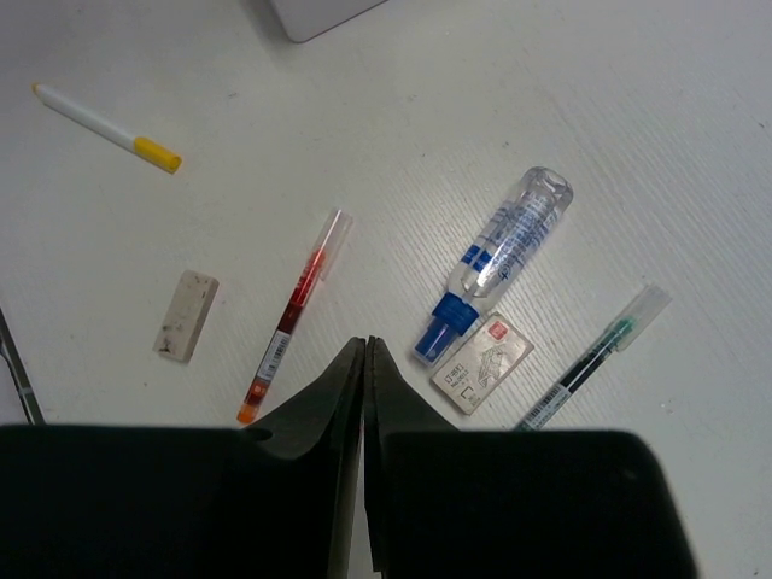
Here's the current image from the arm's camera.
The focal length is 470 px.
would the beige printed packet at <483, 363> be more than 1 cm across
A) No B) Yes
B
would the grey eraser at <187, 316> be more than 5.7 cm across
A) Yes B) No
B
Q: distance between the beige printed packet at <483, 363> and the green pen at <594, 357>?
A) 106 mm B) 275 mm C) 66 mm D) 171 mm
C
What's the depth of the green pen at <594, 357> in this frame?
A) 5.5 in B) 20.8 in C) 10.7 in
C
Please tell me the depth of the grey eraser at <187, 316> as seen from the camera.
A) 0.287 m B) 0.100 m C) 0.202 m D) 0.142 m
A
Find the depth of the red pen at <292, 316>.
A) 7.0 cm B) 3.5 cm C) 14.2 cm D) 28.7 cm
D
